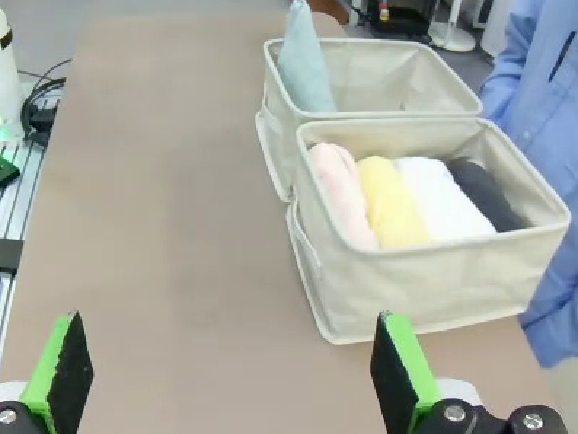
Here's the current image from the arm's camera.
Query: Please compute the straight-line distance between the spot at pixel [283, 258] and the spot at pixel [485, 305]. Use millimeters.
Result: Just about 251 mm.
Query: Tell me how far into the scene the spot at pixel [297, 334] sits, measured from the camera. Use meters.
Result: Depth: 0.569 m.
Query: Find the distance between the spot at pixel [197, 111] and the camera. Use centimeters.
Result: Around 85.8 cm.
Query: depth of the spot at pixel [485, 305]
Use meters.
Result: Maybe 0.582 m.
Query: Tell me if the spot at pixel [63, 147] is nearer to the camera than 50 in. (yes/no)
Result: Yes
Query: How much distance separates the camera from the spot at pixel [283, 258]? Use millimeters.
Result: About 646 mm.
